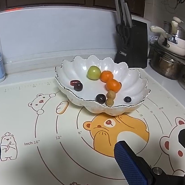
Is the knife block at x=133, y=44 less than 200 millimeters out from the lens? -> No
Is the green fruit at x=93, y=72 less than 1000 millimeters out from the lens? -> Yes
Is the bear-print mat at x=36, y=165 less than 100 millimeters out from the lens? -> No
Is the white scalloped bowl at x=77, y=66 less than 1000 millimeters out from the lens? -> Yes
